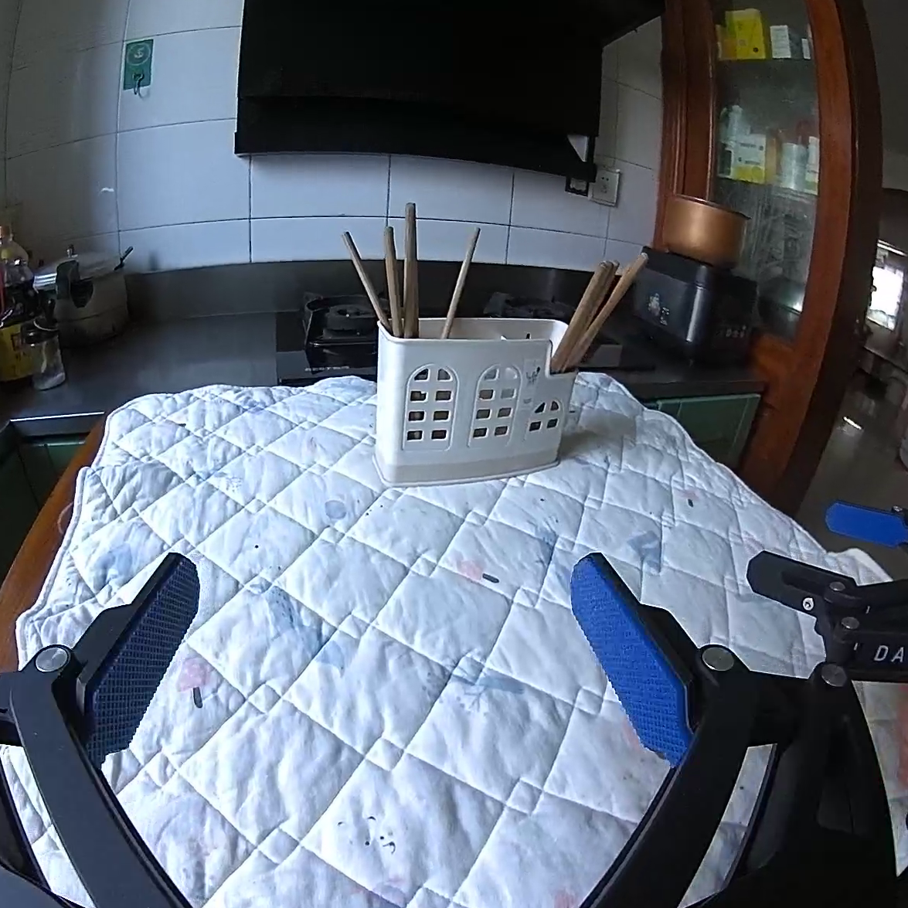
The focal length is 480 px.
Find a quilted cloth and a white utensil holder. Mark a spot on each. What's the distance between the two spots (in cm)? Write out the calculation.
Quilted cloth: at (385, 728), depth ≈ 23.1 cm
White utensil holder: at (471, 407), depth ≈ 42.5 cm
Difference across the image ≈ 20.3 cm
Depth difference = 42.5 - 23.1 = 19.4 cm
Straight-line distance = sqrt(difference across the image^2 + depth difference^2) = sqrt(20.3^2 + 19.4^2) = 28.1 cm
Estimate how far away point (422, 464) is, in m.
0.447
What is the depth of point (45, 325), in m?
0.661
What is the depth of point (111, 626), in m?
0.077
